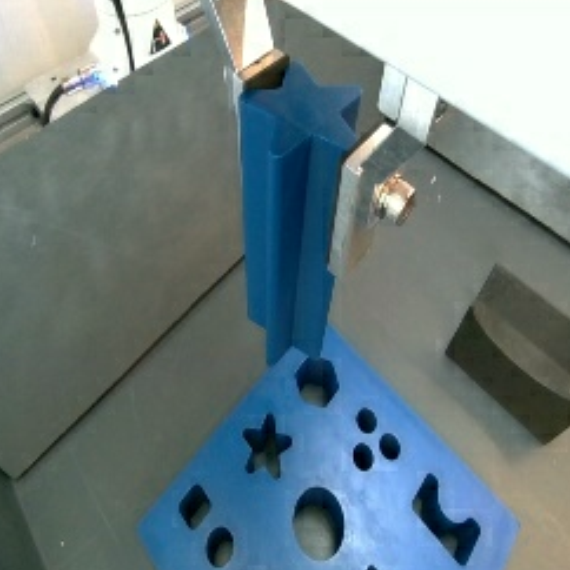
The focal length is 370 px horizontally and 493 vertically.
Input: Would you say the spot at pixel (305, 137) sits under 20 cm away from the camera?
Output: yes
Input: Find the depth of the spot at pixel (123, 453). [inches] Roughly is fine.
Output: 15 in
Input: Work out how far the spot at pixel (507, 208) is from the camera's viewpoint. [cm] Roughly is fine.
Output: 55 cm
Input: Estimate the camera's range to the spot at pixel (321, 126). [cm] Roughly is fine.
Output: 12 cm
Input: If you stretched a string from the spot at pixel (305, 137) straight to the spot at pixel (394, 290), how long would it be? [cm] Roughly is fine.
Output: 39 cm
